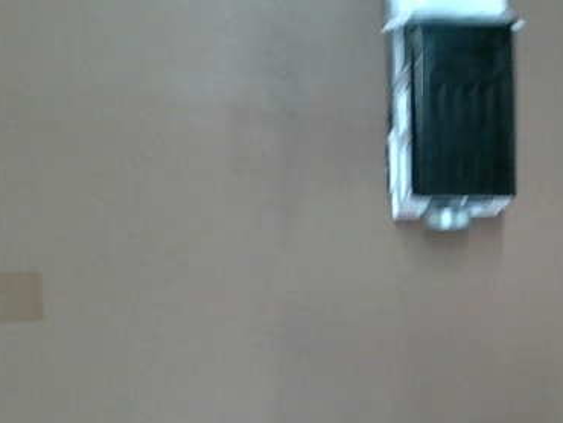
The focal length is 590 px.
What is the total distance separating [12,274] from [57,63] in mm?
98

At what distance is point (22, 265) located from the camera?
284 millimetres

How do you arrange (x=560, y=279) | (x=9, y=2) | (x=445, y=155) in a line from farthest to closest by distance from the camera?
(x=9, y=2), (x=560, y=279), (x=445, y=155)

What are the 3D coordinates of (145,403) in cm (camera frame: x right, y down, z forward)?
(-6.3, 9.0, 28.0)

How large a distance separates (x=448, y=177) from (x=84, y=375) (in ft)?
0.616

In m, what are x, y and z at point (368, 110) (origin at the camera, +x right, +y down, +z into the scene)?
(0.041, -0.047, 0.273)

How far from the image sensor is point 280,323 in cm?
27.6

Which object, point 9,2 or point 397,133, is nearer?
point 397,133

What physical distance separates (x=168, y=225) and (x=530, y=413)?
194 millimetres

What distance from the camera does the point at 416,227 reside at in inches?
10.67

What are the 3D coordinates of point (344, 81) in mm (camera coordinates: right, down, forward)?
(30, -60, 274)

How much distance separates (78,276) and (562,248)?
22.6 centimetres

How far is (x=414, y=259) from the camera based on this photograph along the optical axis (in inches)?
10.66

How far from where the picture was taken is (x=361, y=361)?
0.272 metres

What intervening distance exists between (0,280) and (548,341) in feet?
0.842

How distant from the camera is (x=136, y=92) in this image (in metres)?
0.281

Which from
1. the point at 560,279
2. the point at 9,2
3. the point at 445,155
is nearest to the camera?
the point at 445,155

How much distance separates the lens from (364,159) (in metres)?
0.273

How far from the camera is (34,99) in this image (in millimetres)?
285

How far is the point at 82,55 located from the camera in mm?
283

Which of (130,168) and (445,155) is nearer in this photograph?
(445,155)

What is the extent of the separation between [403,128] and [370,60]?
4.6 cm
